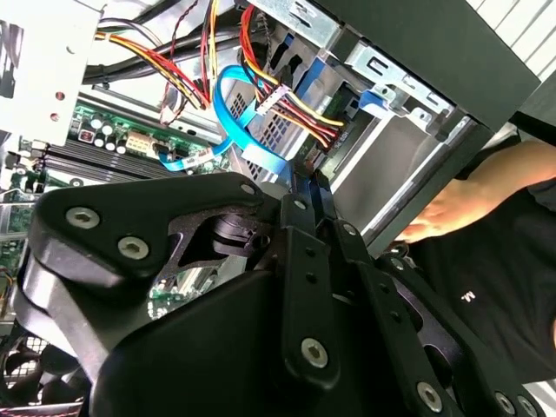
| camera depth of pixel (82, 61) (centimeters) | 13.4 |
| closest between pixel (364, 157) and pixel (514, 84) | pixel (514, 84) |
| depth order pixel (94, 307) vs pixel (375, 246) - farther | pixel (375, 246) |
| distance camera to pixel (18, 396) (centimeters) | 30.3 |
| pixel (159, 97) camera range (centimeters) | 30.4 |
